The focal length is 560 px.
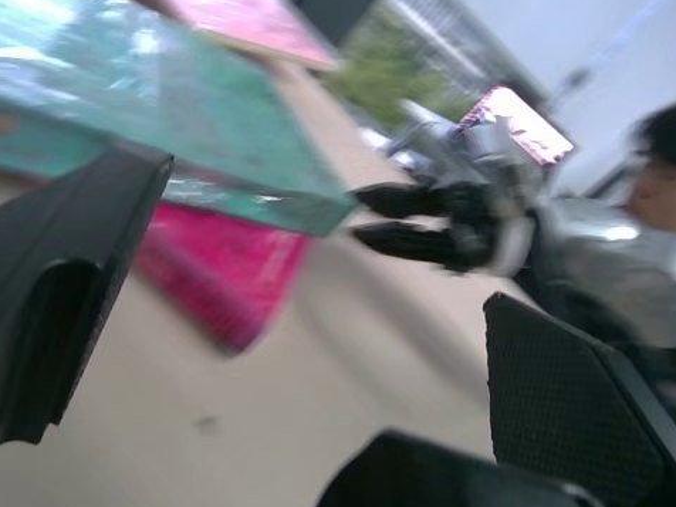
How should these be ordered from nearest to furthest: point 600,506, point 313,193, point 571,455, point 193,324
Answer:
point 600,506 → point 571,455 → point 193,324 → point 313,193

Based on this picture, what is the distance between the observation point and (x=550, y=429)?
87 mm

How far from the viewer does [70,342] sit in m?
0.07

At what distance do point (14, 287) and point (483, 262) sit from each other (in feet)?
1.14

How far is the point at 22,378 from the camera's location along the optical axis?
0.208ft

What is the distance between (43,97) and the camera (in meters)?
0.22

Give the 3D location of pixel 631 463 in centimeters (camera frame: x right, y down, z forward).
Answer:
(3.6, 2.6, 7.4)

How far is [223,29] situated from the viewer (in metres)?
0.45

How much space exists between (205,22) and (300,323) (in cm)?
27.5

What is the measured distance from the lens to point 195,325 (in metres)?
0.25

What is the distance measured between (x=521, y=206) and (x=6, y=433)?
0.38 meters

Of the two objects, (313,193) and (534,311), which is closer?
(534,311)

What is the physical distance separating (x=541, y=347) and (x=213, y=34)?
410 mm

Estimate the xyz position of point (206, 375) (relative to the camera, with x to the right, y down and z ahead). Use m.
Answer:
(-0.056, 0.052, 0.239)

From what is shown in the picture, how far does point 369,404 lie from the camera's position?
30.7 cm

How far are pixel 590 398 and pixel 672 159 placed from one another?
0.90 metres

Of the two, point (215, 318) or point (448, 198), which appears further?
point (448, 198)

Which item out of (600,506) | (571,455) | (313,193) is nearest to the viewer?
(600,506)

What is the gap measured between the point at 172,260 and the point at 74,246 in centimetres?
19.6

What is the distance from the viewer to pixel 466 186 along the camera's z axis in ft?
1.27

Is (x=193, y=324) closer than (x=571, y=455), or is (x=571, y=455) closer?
(x=571, y=455)

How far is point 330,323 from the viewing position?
0.33 meters

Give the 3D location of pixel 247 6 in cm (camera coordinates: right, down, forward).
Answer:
(-8.8, -24.2, 52.8)
